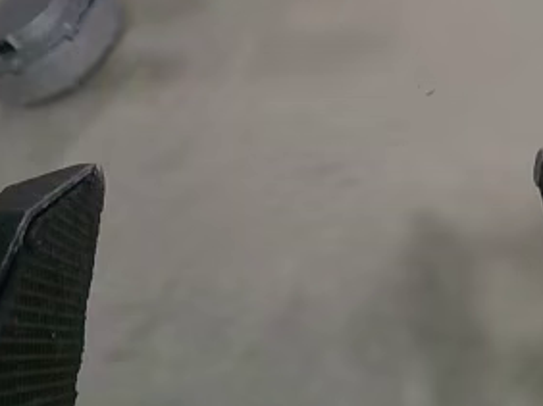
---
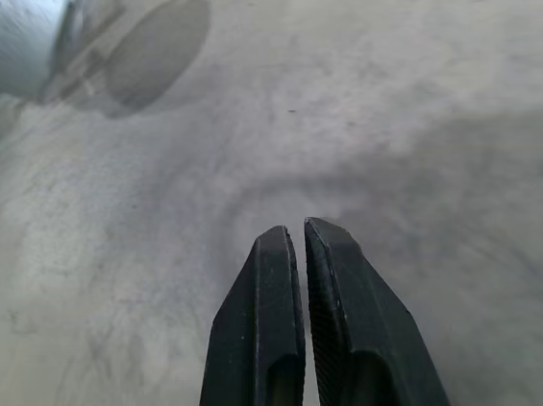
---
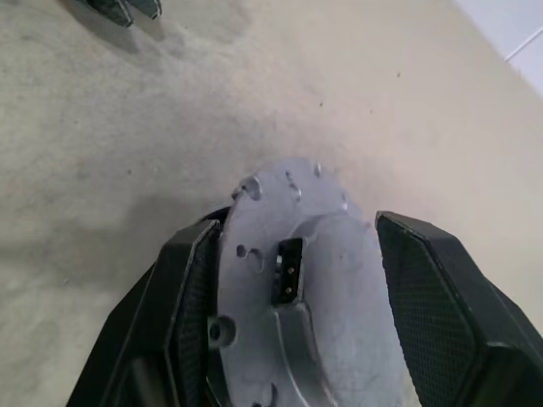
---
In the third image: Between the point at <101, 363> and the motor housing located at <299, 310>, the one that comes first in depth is the point at <101, 363>.
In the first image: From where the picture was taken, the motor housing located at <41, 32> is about 37.9 cm away.
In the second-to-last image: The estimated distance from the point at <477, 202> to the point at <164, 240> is 10.1 cm.
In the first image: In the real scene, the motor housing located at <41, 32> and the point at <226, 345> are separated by 21.1 cm, point to point.
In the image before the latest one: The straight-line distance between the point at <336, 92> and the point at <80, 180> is 12.4 cm.
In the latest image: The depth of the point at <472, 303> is 6.3 cm.
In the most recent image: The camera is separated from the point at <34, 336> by 10.9 cm.
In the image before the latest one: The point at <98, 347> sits 12.6 cm from the camera.
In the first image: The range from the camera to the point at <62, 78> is 39.0 cm.
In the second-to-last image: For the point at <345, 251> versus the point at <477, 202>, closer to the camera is the point at <345, 251>.
